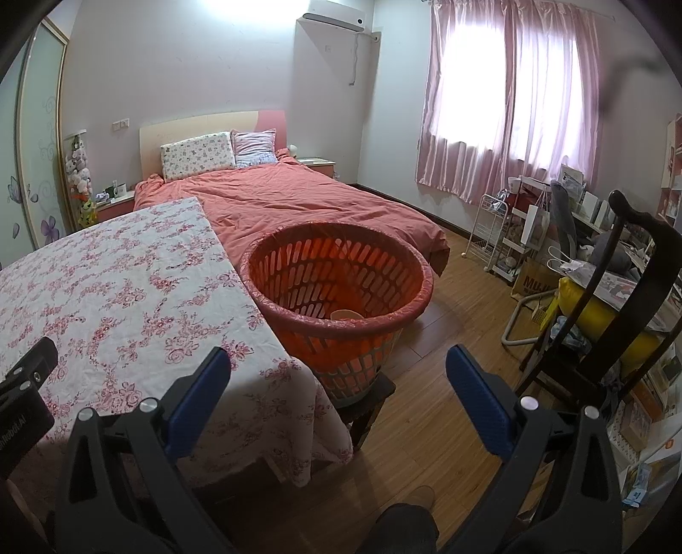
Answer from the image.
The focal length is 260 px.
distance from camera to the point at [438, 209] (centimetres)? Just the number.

253.8

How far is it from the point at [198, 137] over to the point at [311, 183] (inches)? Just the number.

47.7

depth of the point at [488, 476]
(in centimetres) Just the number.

63.7

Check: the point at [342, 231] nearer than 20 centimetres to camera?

No.

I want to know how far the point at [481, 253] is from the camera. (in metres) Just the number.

2.064

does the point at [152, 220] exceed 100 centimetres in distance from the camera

No.

